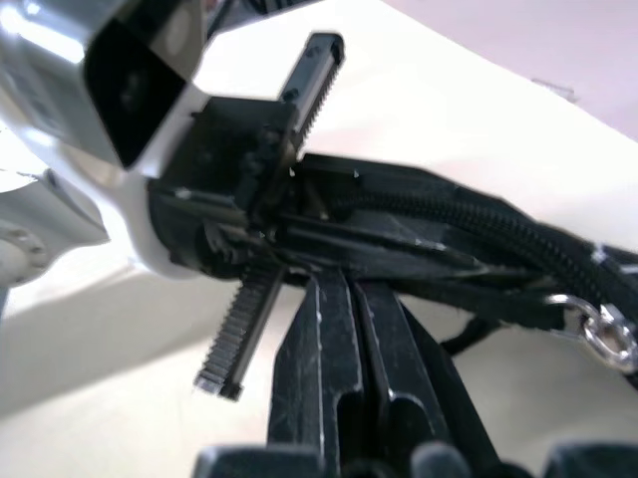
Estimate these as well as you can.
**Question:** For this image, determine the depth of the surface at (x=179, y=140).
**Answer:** about 10.6 cm

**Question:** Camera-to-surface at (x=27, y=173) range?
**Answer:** about 13.8 cm

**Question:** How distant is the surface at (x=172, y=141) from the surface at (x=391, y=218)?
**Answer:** about 6.1 cm

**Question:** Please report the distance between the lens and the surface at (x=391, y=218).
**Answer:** about 9.5 cm

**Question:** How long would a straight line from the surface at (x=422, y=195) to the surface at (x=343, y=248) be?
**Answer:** about 2.2 cm

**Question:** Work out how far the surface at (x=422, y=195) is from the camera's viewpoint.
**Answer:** about 9.2 cm

